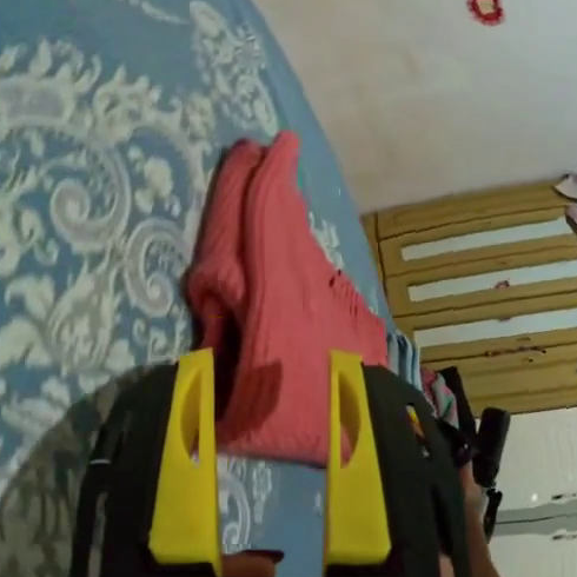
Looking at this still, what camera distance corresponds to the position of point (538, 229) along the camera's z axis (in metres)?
2.909

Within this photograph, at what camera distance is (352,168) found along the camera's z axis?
352.4 centimetres

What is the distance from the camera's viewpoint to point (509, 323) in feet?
8.386

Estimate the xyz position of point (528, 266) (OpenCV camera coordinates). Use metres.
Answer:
(2.312, -0.331, 2.769)

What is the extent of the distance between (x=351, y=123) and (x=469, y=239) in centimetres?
164.7

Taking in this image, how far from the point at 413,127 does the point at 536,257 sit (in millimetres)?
1716

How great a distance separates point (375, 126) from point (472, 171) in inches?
47.37

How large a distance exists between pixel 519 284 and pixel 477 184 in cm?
132.9

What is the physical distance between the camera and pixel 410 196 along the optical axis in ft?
12.213

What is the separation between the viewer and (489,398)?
223.9cm

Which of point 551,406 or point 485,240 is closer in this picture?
point 551,406

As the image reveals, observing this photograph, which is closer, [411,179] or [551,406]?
[551,406]

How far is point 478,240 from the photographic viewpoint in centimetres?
314.9

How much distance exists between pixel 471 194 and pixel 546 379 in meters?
2.216

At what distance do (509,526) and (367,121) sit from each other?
11.789 ft

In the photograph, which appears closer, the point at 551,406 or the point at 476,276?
the point at 551,406

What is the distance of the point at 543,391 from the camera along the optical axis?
2.075 metres

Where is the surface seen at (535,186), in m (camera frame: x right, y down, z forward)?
(2.781, -1.314, 3.161)

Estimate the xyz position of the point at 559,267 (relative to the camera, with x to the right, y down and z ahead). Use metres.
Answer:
(2.605, -0.353, 2.609)

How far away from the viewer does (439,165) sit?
332.1cm

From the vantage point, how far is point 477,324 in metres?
2.680
